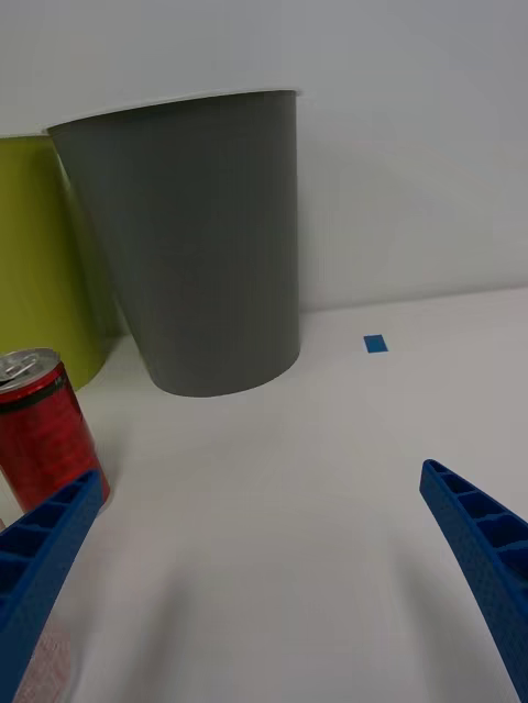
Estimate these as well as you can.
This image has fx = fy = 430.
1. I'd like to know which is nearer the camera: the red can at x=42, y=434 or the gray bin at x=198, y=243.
The red can.
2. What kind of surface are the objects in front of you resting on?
They are resting on a smooth, flat white surface.
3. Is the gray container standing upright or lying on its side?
Upright
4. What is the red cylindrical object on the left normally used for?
Holding a drink
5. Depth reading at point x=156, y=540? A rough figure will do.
0.25 metres.
